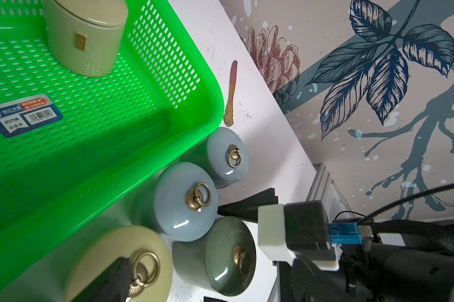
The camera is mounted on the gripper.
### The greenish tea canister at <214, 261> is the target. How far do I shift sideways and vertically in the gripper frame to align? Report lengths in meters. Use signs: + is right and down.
0.002, 0.090

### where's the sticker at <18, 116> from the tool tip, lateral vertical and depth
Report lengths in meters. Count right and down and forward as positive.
-0.212, -0.037, 0.137

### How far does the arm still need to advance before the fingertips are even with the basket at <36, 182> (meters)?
0.100

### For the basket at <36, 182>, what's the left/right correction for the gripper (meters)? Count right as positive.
-0.185

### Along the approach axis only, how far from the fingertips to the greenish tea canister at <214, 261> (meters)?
0.065

